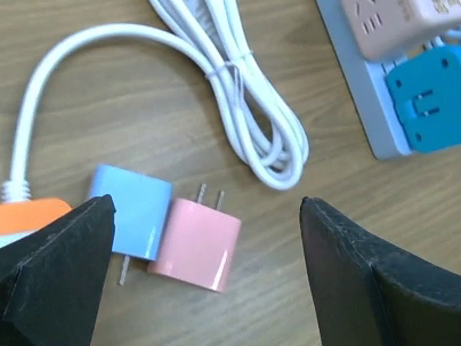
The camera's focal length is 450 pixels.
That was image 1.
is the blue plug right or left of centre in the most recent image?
right

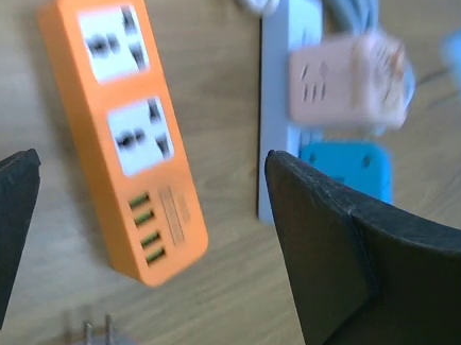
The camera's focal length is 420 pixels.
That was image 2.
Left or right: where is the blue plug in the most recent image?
right

